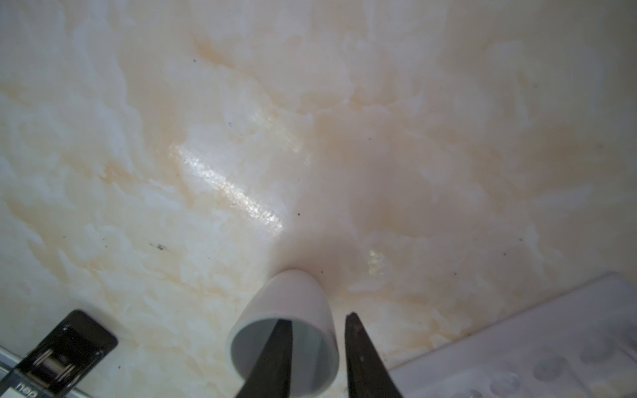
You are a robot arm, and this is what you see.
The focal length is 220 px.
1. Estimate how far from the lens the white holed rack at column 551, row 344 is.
about 10.6 cm
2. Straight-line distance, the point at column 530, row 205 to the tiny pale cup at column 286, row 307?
about 11.5 cm
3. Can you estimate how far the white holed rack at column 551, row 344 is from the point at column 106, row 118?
about 23.1 cm
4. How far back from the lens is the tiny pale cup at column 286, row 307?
about 8.4 cm
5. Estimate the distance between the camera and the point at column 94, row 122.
about 10.3 cm
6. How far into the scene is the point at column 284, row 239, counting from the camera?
about 11.4 cm
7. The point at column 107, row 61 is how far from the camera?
about 9.5 cm
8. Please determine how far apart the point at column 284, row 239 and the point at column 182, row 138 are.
about 6.5 cm
